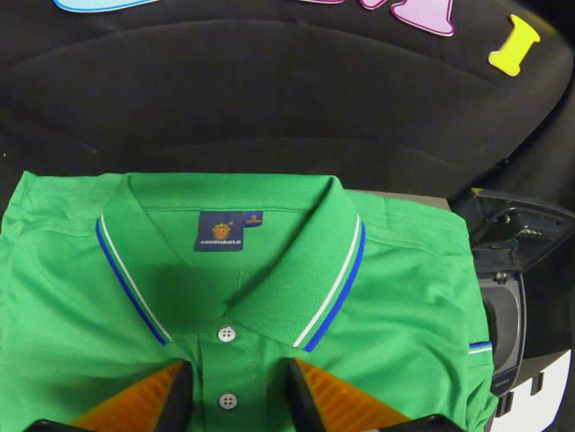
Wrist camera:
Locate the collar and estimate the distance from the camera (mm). (319, 277), 169 mm
